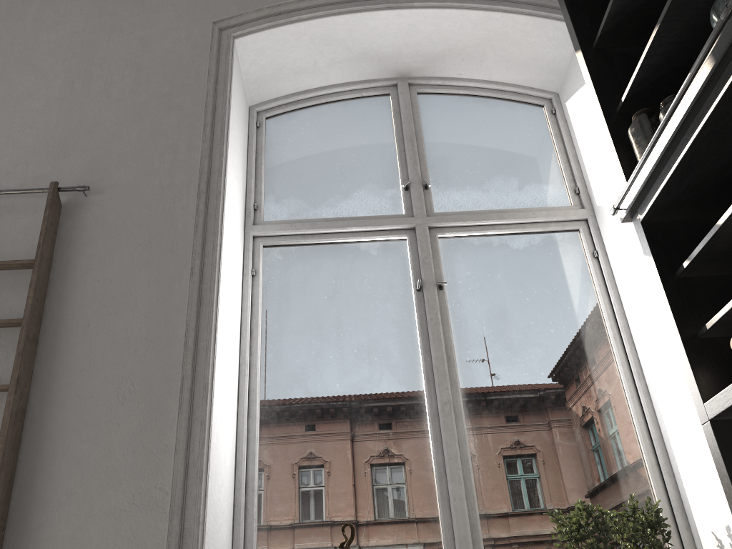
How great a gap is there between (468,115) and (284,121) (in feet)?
3.46

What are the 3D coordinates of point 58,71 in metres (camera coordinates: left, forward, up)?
(1.50, 3.09, 1.01)

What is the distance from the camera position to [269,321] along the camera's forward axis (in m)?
2.98

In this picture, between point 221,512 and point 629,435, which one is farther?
point 629,435

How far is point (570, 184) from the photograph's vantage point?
11.1ft

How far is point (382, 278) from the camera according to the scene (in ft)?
10.2

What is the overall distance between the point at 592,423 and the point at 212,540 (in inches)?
64.2

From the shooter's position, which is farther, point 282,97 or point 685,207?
point 282,97

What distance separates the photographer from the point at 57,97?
3.00m

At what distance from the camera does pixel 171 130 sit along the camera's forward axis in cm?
290

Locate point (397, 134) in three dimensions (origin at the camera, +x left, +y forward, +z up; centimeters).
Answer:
(-18, 355, 82)

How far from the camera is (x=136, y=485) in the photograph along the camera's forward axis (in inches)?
82.6

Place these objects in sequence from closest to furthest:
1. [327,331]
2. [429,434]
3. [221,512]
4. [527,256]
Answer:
[221,512] < [429,434] < [327,331] < [527,256]

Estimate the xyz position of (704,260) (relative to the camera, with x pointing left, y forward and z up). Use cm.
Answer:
(-106, 198, 6)

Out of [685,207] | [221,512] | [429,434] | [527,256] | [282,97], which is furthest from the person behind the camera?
[282,97]

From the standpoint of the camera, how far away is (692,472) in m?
2.44

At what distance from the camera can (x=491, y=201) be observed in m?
3.34

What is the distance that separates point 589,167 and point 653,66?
1.06 metres

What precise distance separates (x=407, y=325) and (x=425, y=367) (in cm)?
23

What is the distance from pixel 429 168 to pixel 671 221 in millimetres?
1510

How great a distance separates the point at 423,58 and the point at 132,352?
233 cm

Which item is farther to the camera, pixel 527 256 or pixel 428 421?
pixel 527 256

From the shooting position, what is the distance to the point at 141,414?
2.22 metres
